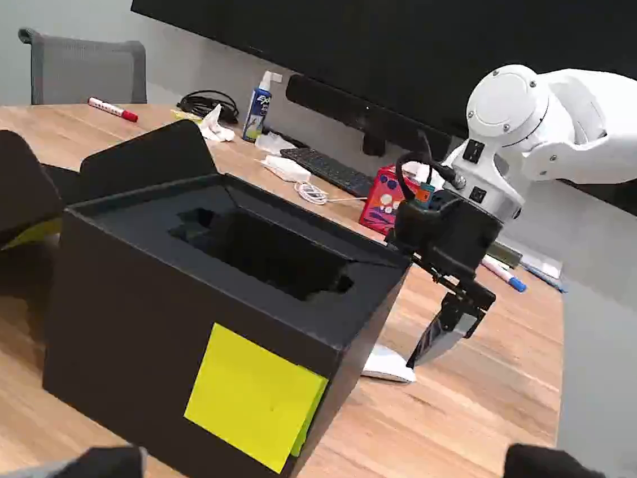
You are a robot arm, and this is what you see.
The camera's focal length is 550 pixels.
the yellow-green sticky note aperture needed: 8.1 centimetres.
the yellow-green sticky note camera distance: 35.0 centimetres.
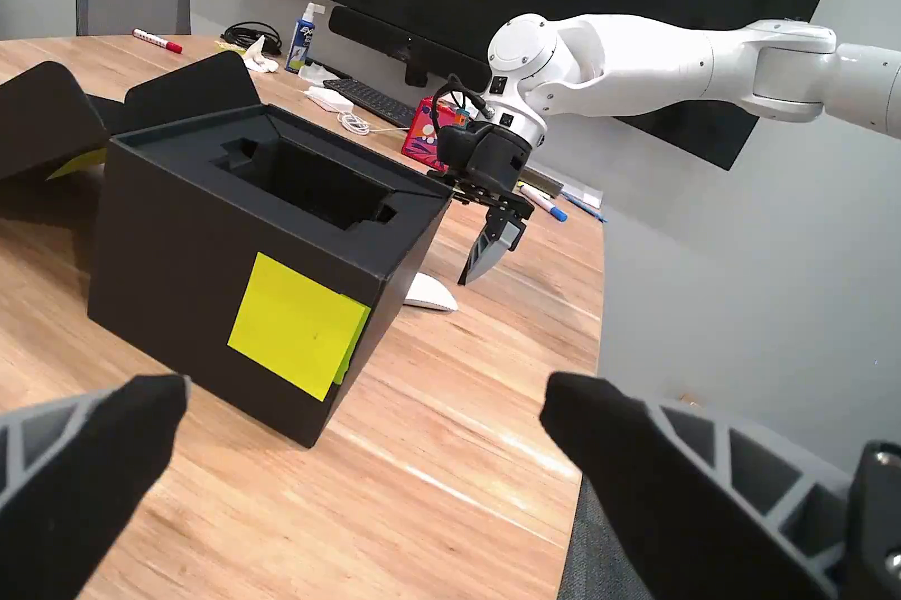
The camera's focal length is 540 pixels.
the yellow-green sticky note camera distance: 34.8 centimetres.
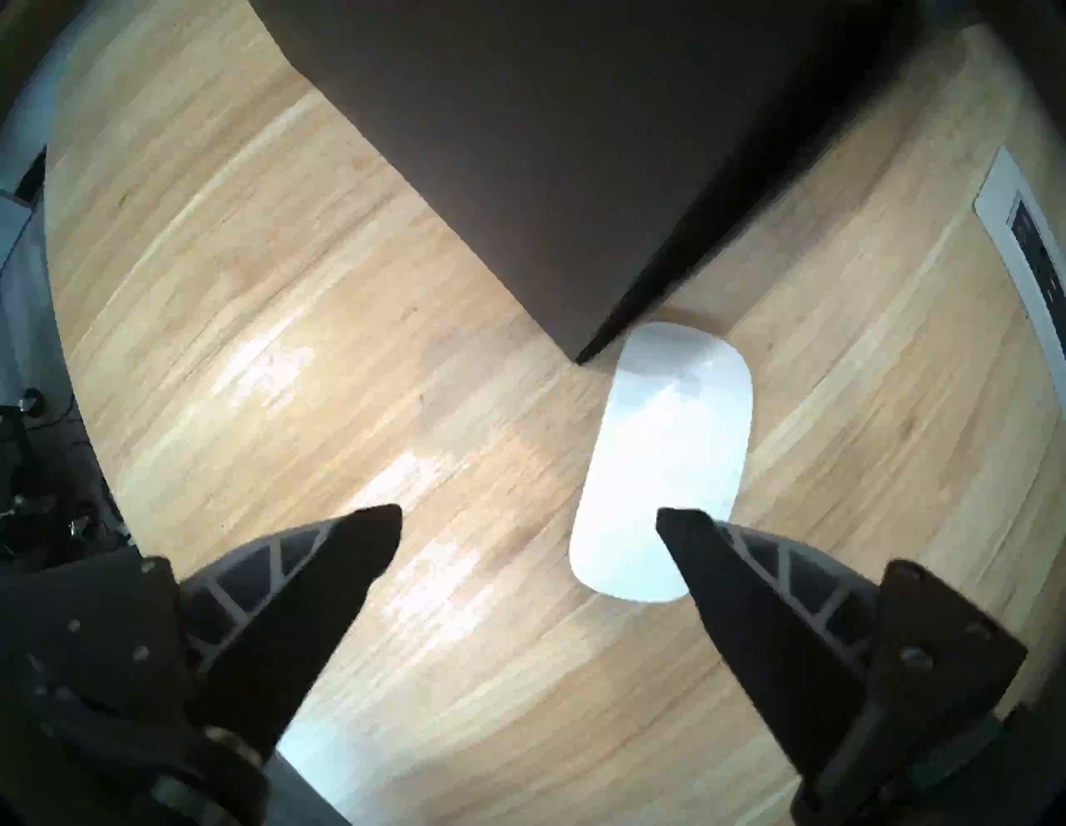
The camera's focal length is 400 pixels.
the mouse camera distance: 14.9 centimetres.
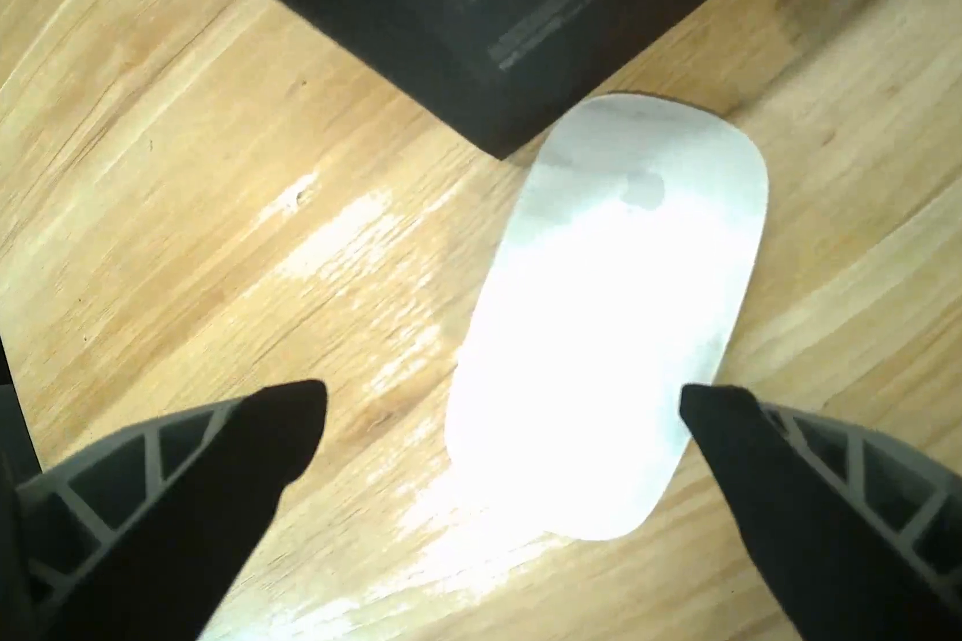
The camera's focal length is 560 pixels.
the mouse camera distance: 12.9 centimetres.
